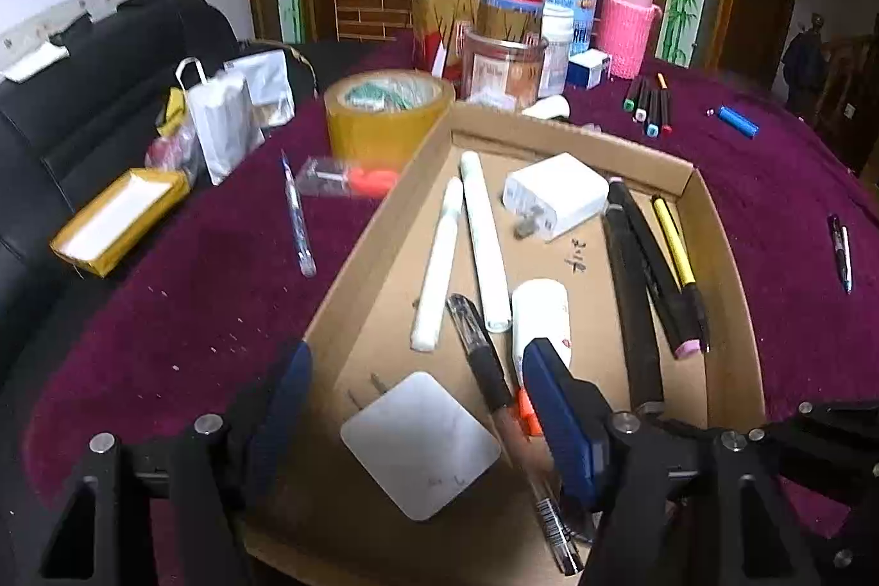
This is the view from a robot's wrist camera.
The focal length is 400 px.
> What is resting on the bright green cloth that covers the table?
The cloth covering the table is dark purple-red rather than bright green, and an open cardboard box and various pens are resting on it.
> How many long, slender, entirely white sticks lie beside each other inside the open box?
There are two long white sticks inside the open box.
> Identify whichever of the pink holder located at (626, 33) and the yellow box located at (119, 219) lies farther from the camera. Answer in JSON.
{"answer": "yellow box"}
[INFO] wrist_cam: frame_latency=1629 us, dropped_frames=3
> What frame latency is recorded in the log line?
The recorded frame latency is 1629 us.
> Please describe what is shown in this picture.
The picture shows a gripper above an open box holding pens, markers and white plastic items, with further stationery, a roll of tape and containers on the surrounding table and a dark sofa to the left.
